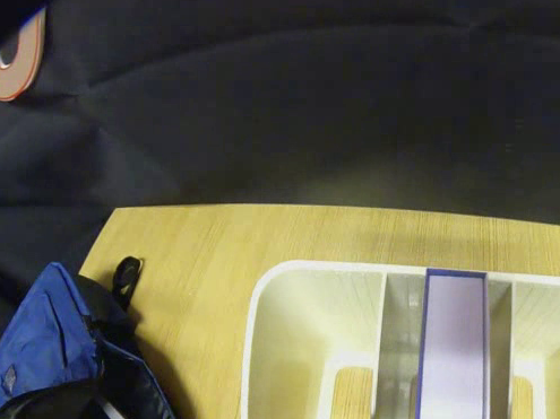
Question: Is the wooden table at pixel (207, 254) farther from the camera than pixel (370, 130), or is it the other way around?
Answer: The wooden table at pixel (207, 254)

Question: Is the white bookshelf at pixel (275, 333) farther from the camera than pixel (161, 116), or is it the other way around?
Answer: Pixel (161, 116)

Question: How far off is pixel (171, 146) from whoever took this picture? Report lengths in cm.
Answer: 40.4cm

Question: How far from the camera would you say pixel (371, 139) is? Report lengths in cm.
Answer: 31.8cm

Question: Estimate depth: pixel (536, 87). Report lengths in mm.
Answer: 201mm

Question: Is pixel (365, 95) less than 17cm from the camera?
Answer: No

